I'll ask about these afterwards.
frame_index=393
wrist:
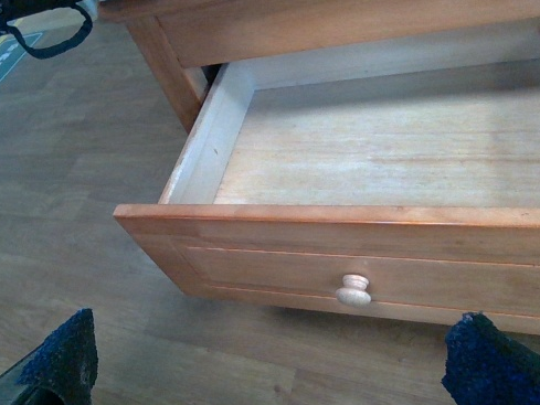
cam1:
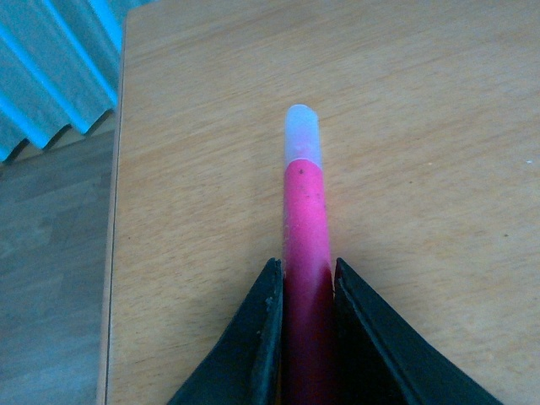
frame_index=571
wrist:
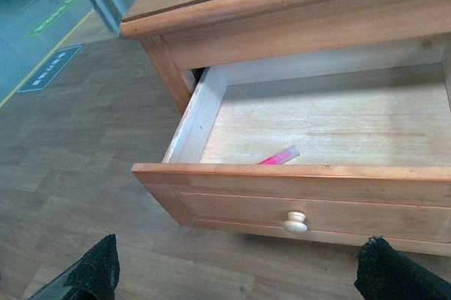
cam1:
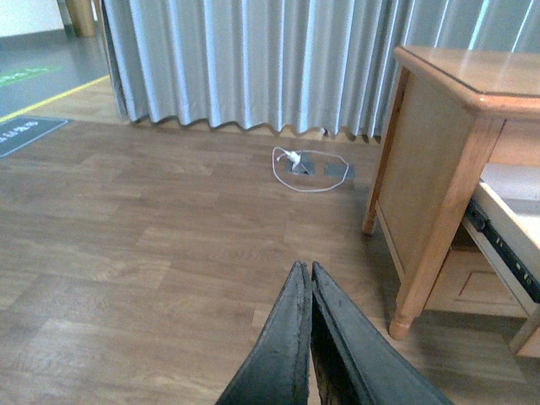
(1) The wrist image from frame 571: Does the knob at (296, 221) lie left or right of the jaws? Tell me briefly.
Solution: Should be right.
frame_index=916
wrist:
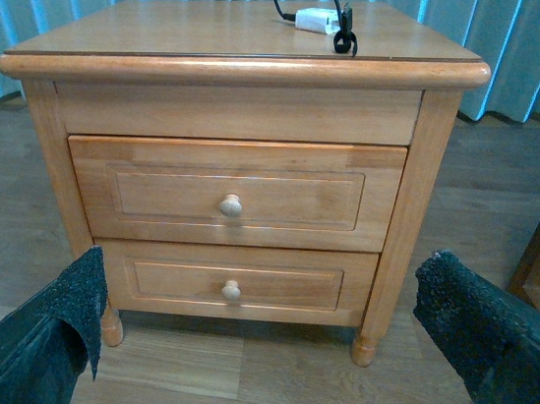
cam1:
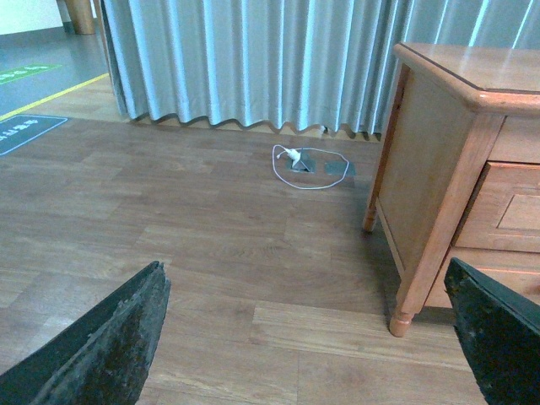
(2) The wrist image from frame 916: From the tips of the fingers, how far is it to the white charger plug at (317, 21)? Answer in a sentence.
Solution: I estimate 41.9 cm.
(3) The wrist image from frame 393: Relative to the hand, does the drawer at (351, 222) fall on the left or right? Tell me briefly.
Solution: Confirmed: right.
